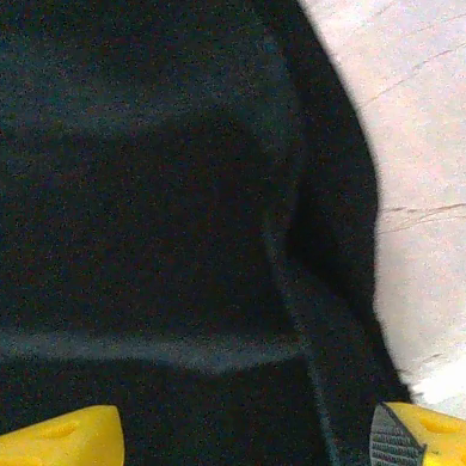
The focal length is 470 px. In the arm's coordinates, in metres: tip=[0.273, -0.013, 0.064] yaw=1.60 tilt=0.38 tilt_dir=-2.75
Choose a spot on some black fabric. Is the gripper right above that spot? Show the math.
Black fabric: at (121, 191)
Going straight down, the gripper lands at: (269, 349)
Offset right in the picture ≈ -0.046 m
Offset up in the picture ≈ 0.048 m
Picture right, in the arm's axes = (cos(yaw), sin(yaw)) = (cos(1.60), sin(1.60)) = (-0.029, 1.000)
Picture up, in the arm's axes = (-sin(yaw), cos(yaw)) = (-1.000, -0.029)
Move = offset right · picture right + offset up · picture up = -0.046 · (-0.029, 1.000) + 0.048 · (-1.000, -0.029) = (-0.047, -0.047) m
Target = tip + move = (0.273, -0.013) + (-0.047, -0.047) = (0.226, -0.060) m
Length of the move = √((-0.047)² + (-0.047)²) = 0.066 m
Lined up (within 0.02 m)? 0.066 ≥ 0.02, so no
